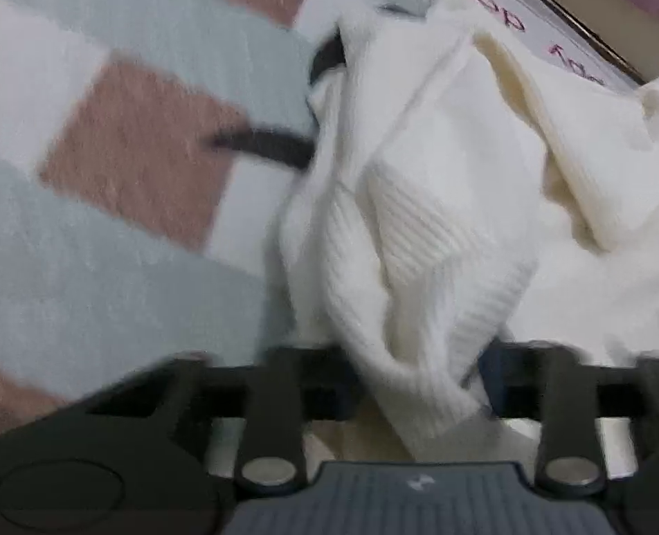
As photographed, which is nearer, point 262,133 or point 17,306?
point 17,306

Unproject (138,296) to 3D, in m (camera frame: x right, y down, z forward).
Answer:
(-0.066, 0.011, 0.169)

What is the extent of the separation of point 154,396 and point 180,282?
0.092m

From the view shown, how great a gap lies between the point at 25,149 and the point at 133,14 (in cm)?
8.7

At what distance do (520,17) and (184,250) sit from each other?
0.356 metres

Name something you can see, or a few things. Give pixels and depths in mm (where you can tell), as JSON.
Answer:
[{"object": "checked blanket", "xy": [66, 162], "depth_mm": 169}, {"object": "white garment", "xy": [482, 189]}]

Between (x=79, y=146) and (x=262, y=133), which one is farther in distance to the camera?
(x=262, y=133)

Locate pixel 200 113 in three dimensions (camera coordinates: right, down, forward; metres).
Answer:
(-0.055, -0.062, 0.205)

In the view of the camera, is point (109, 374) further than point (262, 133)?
No

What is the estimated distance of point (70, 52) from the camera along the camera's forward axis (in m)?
0.184

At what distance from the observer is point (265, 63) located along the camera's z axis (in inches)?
9.09

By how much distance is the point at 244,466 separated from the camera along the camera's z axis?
0.226ft

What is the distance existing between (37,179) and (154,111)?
57mm

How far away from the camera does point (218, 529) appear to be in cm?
5.7

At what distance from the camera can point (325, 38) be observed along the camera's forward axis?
0.257 metres

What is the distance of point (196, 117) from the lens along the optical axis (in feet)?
0.668

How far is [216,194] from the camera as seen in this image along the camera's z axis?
0.197 m

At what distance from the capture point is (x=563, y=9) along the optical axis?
43.5 centimetres
